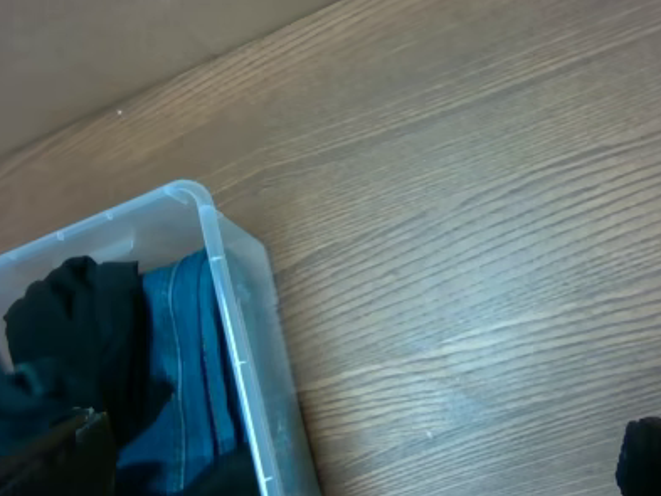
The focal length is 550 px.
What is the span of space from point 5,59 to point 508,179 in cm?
51.0

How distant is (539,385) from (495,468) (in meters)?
0.078

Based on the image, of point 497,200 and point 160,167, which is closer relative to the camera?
point 497,200

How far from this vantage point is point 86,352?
46.6 centimetres

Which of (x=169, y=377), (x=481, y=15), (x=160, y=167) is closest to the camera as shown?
(x=169, y=377)

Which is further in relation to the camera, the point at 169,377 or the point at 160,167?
the point at 160,167

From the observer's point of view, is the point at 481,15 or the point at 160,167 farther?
the point at 160,167

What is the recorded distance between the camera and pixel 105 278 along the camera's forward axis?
479 millimetres

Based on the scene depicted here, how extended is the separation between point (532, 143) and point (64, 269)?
42.6cm

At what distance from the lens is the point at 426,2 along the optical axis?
0.549 metres

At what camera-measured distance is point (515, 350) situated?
0.457 metres

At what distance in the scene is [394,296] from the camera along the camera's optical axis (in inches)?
19.75

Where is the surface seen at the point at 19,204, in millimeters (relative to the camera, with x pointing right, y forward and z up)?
(-374, 681, 53)

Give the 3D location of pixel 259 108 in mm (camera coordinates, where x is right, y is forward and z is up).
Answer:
(-75, 591, 150)

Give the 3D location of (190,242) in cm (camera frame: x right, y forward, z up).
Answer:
(-12.5, 50.1, 0.5)

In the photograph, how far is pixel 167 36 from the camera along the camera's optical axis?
583mm

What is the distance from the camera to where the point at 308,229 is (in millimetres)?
544

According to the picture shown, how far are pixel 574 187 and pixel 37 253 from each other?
1.538ft

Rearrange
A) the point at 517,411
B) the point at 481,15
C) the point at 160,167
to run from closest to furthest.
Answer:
1. the point at 517,411
2. the point at 481,15
3. the point at 160,167

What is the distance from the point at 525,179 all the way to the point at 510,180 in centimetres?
1.3

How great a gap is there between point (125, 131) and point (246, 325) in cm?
34.7

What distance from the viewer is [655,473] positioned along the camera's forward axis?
0.082 meters

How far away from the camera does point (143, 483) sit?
442mm
